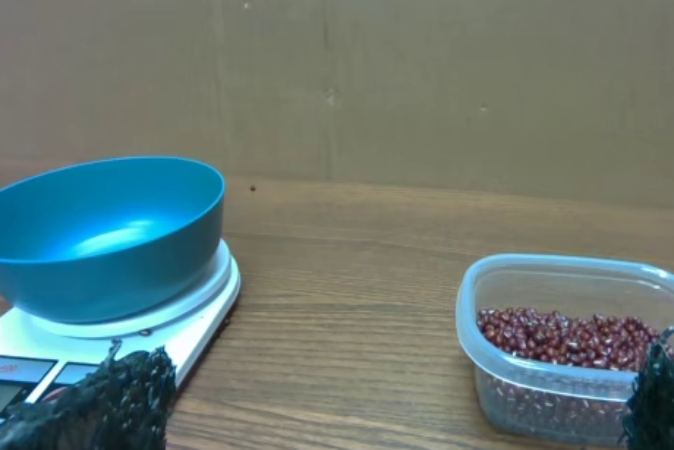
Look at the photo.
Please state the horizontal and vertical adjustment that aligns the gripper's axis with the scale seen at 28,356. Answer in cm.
The sideways and vertical offset from the gripper's axis to the scale seen at 28,356 is 25.0 cm left and 15.0 cm down.
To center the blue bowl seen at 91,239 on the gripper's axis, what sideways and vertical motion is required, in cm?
The gripper should go 26.7 cm left and 12.1 cm down.
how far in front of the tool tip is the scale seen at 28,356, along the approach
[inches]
6.5 in or so.
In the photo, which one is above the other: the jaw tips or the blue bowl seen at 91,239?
In the photo, the blue bowl seen at 91,239 is above the jaw tips.
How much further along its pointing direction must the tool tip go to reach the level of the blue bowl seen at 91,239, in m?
I'd say 0.273 m.
